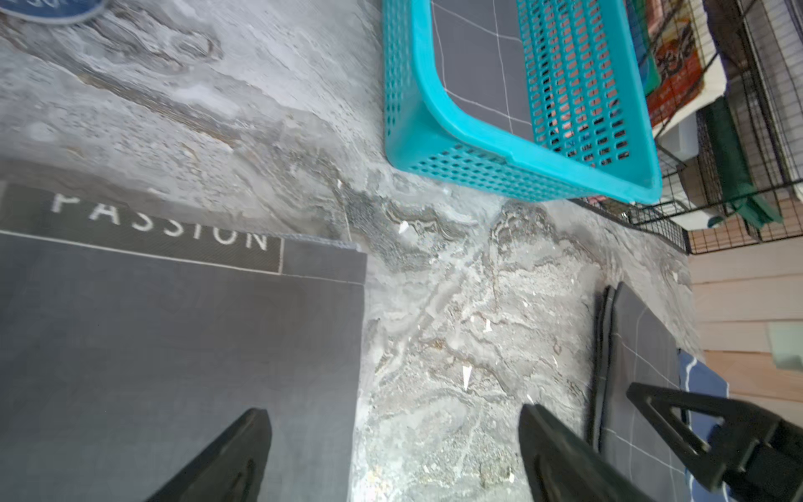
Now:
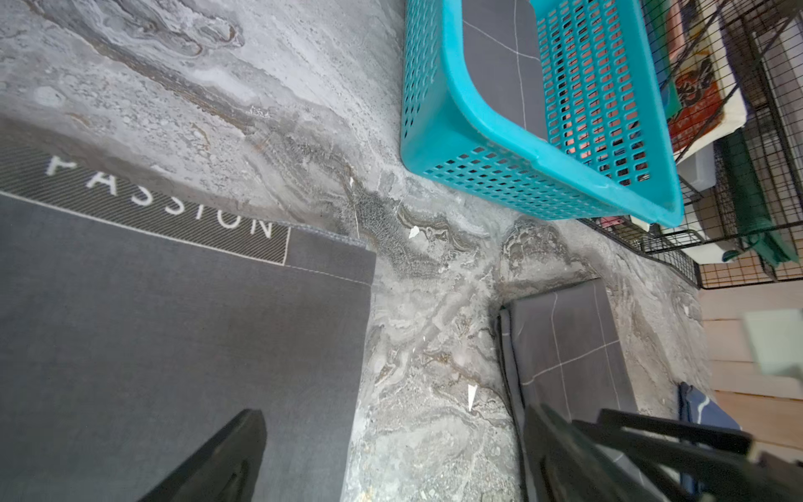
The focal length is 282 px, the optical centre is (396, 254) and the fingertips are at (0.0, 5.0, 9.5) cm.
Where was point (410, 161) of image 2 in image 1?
[394, 158]
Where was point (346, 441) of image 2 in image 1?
[351, 427]
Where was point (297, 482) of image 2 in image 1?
[309, 467]
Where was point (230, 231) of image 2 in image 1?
[227, 247]
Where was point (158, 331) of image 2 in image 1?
[170, 345]
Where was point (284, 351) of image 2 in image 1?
[287, 353]
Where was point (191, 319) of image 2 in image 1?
[199, 331]
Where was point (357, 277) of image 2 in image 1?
[350, 278]
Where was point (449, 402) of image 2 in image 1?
[446, 384]
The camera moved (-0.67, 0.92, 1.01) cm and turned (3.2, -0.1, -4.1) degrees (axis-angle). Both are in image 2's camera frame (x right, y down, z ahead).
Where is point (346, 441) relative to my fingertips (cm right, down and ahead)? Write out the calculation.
Match in image 1: (351, 427)
Lens distortion: small
Corrected for the turn = (351, 427) rotated by (-3.2, 0.1, 4.1) degrees = (337, 446)
Disparity in x = 337 − 346 = -9 px, too small to triangulate
Depth by eye ≈ 15.4 cm
Right of the camera ≈ -2.7 cm
Down from the camera ≈ 9.6 cm
Offset = (right, down, depth) − fingertips = (-2.7, 9.6, 15.4) − (0.0, 5.0, 9.5) = (-2.7, 4.6, 5.9) cm
Between the fingers? no
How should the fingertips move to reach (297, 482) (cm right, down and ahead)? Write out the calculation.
Match in image 1: (309, 467)
Lens distortion: small
Corrected for the turn = (309, 467) rotated by (-3.2, 0.1, 4.1) degrees = (289, 485)
Disparity in x = 289 − 297 = -8 px, too small to triangulate
Depth by eye ≈ 14.1 cm
Right of the camera ≈ -4.9 cm
Down from the camera ≈ 10.7 cm
Offset = (right, down, depth) − fingertips = (-4.9, 10.7, 14.1) − (0.0, 5.0, 9.5) = (-4.9, 5.7, 4.6) cm
Between the fingers? no
